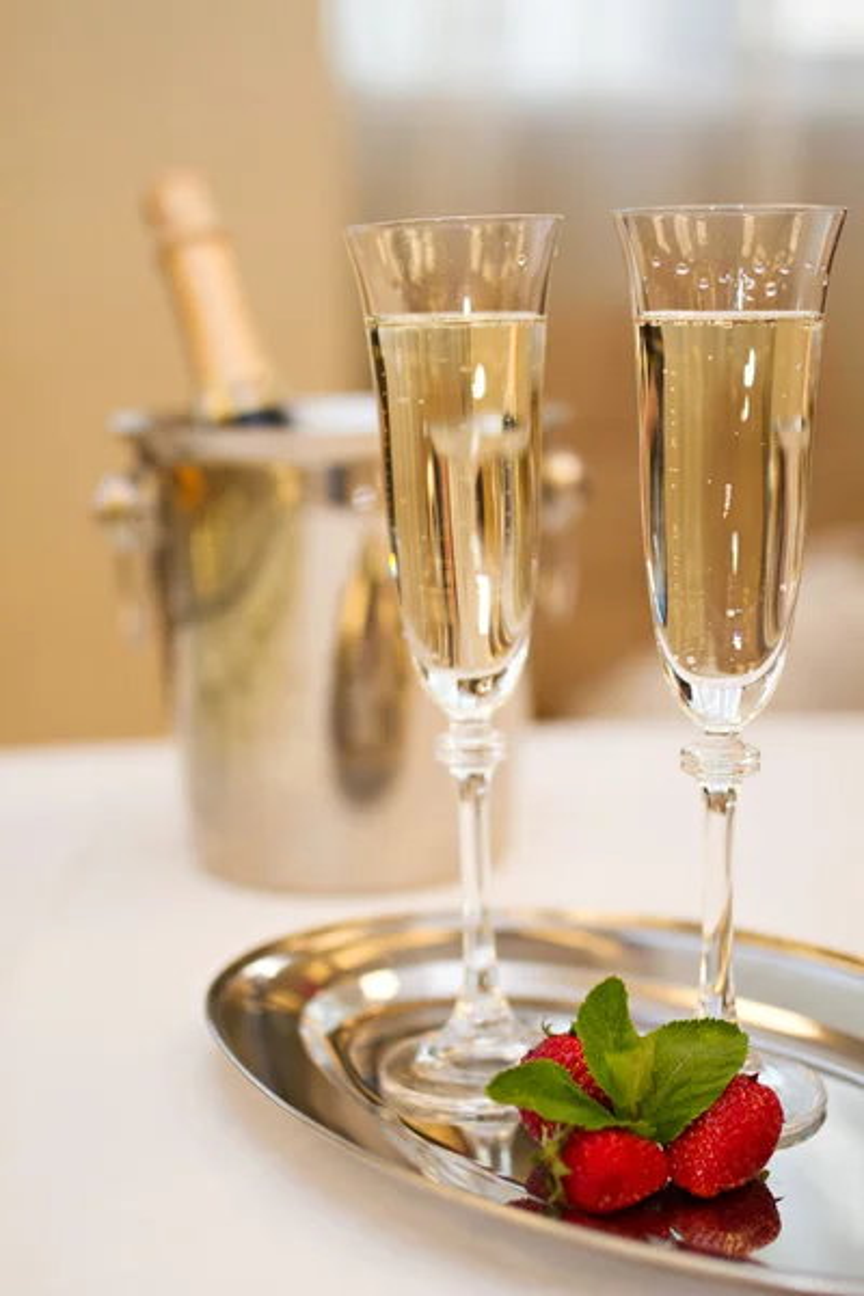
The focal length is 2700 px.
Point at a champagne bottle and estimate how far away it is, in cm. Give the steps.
Position in the image: (212, 303)
Edges: (169, 173), (251, 422)
Apparent size = sqrt((251 - 169)**2 + (422 - 173)**2) = 262 px
Physical size ~ 10.2 cm
Depth = focal length * physical size / apparent size = 2700 * 10.2 / 262 = 105.1 cm
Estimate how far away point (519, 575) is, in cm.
76.5
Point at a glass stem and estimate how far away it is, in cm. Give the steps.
Position in the image: (476, 875)
Edges: (471, 724), (480, 1044)
Apparent size = sqrt((480 - 471)**2 + (1044 - 724)**2) = 320 px
Physical size ~ 9.3 cm
Depth = focal length * physical size / apparent size = 2700 * 9.3 / 320 = 78.5 cm
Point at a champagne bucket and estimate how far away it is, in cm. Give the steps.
Position in the image: (286, 651)
Edges: (212, 426), (368, 888)
Apparent size = sqrt((368 - 212)**2 + (888 - 426)**2) = 488 px
Physical size ~ 17.5 cm
Depth = focal length * physical size / apparent size = 2700 * 17.5 / 488 = 96.8 cm
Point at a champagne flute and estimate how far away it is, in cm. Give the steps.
Position in the image: (726, 504)
Edges: (720, 212), (785, 1139)
Apparent size = sqrt((785 - 720)**2 + (1139 - 212)**2) = 929 px
Physical size ~ 24.6 cm
Depth = focal length * physical size / apparent size = 2700 * 24.6 / 929 = 71.5 cm
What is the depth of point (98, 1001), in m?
0.84
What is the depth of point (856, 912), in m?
0.93
